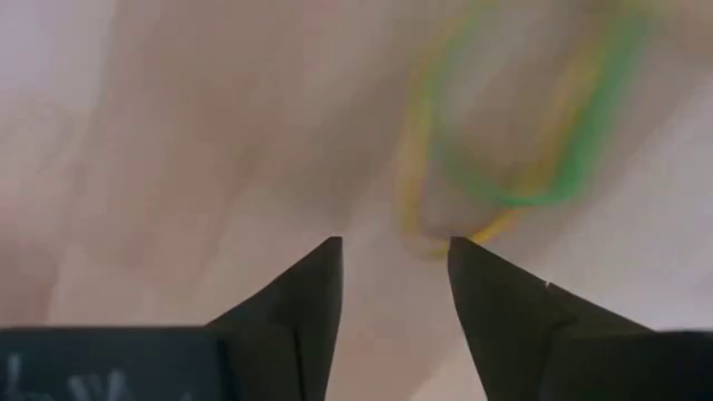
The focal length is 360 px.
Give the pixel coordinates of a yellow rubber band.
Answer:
(507, 167)

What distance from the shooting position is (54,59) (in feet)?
0.329

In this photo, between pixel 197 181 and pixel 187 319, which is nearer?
pixel 197 181

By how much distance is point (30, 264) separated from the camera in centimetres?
12.7

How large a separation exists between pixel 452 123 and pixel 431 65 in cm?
1.7

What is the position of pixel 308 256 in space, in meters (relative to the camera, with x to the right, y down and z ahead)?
(-0.012, 0.014, 0.090)

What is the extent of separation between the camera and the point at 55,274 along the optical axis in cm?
12.8

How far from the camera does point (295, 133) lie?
104 millimetres

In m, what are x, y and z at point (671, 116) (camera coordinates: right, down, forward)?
(0.084, -0.022, 0.095)

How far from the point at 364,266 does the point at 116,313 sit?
0.312 feet

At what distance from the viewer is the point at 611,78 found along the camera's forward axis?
0.093 metres

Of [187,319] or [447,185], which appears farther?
[187,319]

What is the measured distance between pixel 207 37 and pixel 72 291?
105 mm

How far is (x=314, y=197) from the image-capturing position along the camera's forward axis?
111 millimetres

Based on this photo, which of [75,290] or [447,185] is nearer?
[447,185]

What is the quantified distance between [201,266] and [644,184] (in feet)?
0.458

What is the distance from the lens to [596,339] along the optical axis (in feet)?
0.163

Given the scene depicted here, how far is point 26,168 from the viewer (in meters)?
0.113
